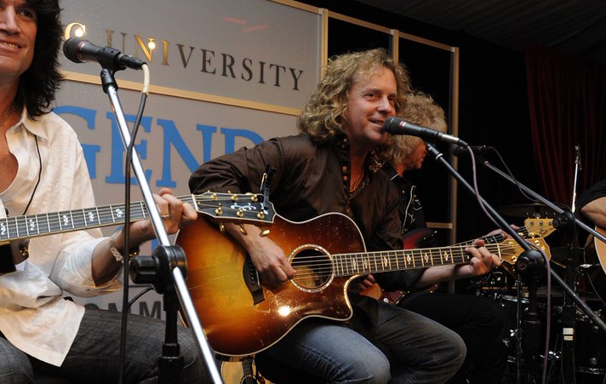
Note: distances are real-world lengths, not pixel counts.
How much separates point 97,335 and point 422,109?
2418mm

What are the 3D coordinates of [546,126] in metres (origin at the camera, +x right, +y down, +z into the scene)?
(2.48, -0.66, 7.31)

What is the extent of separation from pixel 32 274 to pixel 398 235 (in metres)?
1.48

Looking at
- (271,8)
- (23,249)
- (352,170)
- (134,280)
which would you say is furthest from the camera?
(271,8)

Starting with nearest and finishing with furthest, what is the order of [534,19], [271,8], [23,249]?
[23,249] → [271,8] → [534,19]

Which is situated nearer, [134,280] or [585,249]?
[134,280]

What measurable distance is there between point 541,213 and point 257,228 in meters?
2.00

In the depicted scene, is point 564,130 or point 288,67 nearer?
point 288,67

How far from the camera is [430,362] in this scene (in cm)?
275

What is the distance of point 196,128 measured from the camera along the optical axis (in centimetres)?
420

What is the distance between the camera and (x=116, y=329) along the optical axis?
6.62 feet

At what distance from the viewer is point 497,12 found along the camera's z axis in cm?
649

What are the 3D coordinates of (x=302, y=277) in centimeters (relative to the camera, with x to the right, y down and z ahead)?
(0, 29, 237)

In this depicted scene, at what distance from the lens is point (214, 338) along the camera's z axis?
7.13 feet

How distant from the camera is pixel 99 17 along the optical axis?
3867mm

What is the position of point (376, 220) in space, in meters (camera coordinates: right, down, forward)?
(0.30, 0.12, 2.89)

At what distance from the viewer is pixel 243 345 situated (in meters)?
2.19

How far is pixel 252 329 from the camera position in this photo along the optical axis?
2.21m

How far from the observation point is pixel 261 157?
2615 mm

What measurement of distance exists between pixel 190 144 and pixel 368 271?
77.1 inches

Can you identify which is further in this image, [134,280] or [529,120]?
[529,120]

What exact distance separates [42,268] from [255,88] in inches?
100

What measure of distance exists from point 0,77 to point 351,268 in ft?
4.25
